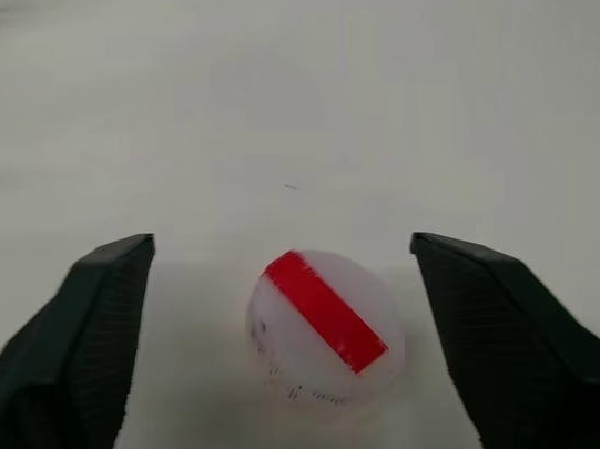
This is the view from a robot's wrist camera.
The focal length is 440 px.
depth to the cap seen at (x=326, y=325): 4 in.
